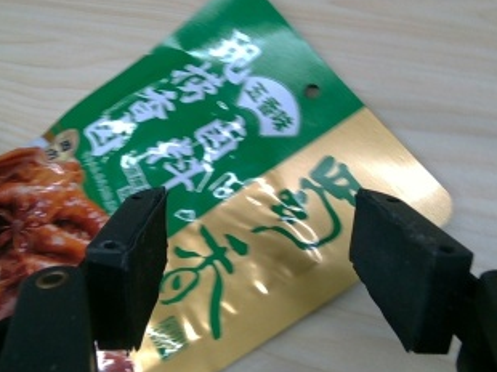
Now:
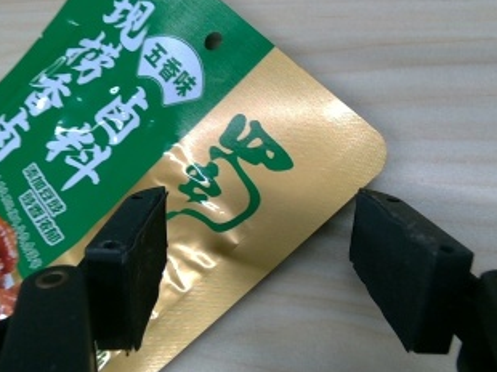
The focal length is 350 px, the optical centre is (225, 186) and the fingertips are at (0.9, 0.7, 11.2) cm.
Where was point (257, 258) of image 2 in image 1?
[333, 277]
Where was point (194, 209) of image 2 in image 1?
[283, 227]
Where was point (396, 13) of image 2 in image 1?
[467, 89]
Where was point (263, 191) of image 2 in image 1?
[345, 222]
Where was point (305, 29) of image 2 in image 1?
[385, 87]
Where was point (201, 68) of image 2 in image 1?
[298, 111]
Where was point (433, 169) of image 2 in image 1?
[490, 224]
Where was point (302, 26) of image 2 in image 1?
[383, 84]
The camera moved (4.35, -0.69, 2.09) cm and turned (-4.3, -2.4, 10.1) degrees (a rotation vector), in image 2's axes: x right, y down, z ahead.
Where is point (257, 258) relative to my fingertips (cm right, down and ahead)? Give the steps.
Match in image 1: (333, 277)
Lens distortion: small
With the camera's turn undone = (333, 277) rotated by (4.3, 2.4, -10.1) degrees = (360, 229)
Disparity in x = 360 - 257 = 103 px
Pixels from centre = 360 - 225 = 135 px
Depth = (focal length × move right - pixels from centre × move ahead) / disparity = (350 × 4.35 - 135 × 2.09) / 103 = (1522.5 - 282.15) / 103 = 1240.35 / 103 = 12.0 cm
Right of the camera = (x - centre x) × depth / focal length = (257 - 225) × 12.0 / 350 = 1.1 cm
Down from the camera = (y - centre y) × depth / focal length = (258 - 186) × 12.0 / 350 = 2.5 cm
From the fingertips = (right, down, depth) - fingertips = (1.1, 2.5, 12.0) - (0.9, 0.7, 11.2) = (0.2, 1.8, 0.8) cm
Between the fingers? no
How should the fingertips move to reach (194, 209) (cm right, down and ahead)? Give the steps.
Match in image 1: (283, 227)
Lens distortion: small
With the camera's turn undone = (283, 227) rotated by (4.3, 2.4, -10.1) degrees = (302, 189)
Disparity in x = 302 - 194 = 108 px
Pixels from centre = 302 - 225 = 77 px
Depth = (focal length × move right - pixels from centre × move ahead) / disparity = (350 × 4.35 - 77 × 2.09) / 108 = (1522.5 - 160.93) / 108 = 1361.57 / 108 = 12.6 cm
Right of the camera = (x - centre x) × depth / focal length = (194 - 225) × 12.6 / 350 = -1.1 cm
Down from the camera = (y - centre y) × depth / focal length = (209 - 186) × 12.6 / 350 = 0.8 cm
From the fingertips = (right, down, depth) - fingertips = (-1.1, 0.8, 12.6) - (0.9, 0.7, 11.2) = (-2.0, 0.1, 1.4) cm
Between the fingers? maybe
